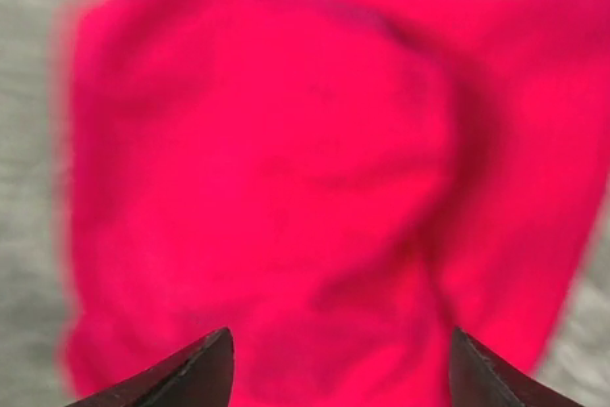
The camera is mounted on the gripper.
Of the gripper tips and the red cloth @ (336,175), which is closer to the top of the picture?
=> The red cloth @ (336,175)
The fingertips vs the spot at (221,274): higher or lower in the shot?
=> Lower
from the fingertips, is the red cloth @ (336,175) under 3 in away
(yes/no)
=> No
